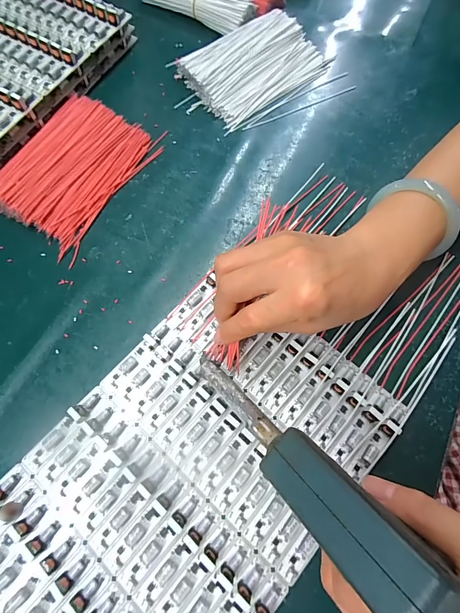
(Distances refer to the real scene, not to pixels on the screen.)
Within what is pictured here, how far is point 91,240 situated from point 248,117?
0.214 m

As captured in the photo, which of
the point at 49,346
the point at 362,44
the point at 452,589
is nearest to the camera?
the point at 452,589

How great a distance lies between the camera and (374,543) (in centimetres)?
12.5

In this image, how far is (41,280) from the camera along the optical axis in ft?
0.939

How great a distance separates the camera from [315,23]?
40.5 cm

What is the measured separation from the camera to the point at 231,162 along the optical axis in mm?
335

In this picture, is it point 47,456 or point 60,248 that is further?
point 60,248

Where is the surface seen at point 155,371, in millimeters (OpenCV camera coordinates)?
(-61, 52, 265)

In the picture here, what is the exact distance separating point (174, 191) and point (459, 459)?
1.182 feet

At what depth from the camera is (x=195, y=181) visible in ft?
1.075

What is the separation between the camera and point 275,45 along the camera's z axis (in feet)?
1.210

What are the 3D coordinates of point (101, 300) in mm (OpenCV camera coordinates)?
(-113, -6, 283)

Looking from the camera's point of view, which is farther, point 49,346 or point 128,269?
point 128,269

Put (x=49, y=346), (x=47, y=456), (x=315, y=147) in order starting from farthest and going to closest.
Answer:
(x=315, y=147) > (x=49, y=346) > (x=47, y=456)

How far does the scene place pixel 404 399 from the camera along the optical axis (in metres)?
0.264

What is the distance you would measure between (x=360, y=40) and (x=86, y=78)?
32.5 centimetres

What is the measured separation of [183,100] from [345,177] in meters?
0.199

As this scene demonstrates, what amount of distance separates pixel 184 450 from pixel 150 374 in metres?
0.063

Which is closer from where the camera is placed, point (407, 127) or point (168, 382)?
point (168, 382)

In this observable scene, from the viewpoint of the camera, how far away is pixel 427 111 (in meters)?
0.363

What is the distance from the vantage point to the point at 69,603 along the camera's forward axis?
0.209 m

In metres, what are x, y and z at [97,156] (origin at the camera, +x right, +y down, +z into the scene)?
(-0.131, -0.148, 0.317)

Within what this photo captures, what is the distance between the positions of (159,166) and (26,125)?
136 mm
